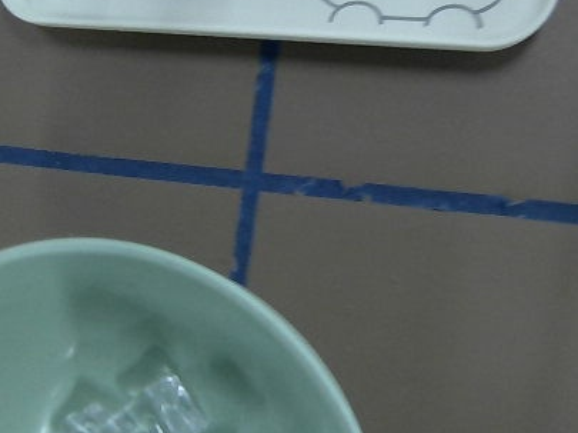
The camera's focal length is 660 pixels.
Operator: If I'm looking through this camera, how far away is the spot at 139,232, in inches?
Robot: Approximately 14.2 inches.
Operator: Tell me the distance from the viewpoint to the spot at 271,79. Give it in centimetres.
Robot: 34.9 centimetres from the camera.
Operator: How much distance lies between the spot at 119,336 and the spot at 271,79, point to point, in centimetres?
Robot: They're about 19.1 centimetres apart.
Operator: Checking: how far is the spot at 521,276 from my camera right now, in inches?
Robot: Around 12.4 inches.
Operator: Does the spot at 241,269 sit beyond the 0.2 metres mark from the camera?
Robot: Yes.
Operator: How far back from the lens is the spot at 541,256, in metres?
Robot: Approximately 0.312 metres.
